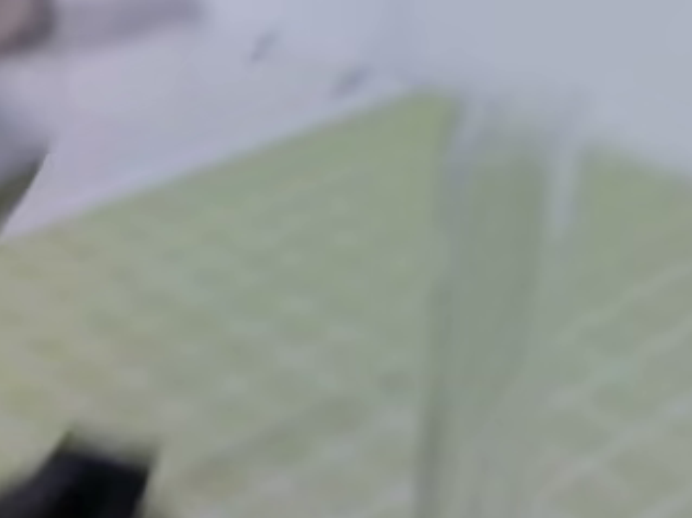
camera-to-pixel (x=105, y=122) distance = 114.1 cm
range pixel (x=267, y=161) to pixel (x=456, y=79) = 19.9 cm
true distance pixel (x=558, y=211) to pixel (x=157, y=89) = 46.1 cm
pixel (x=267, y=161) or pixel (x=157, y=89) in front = pixel (x=267, y=161)
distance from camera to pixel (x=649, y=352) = 73.6 cm
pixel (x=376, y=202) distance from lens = 93.4 cm
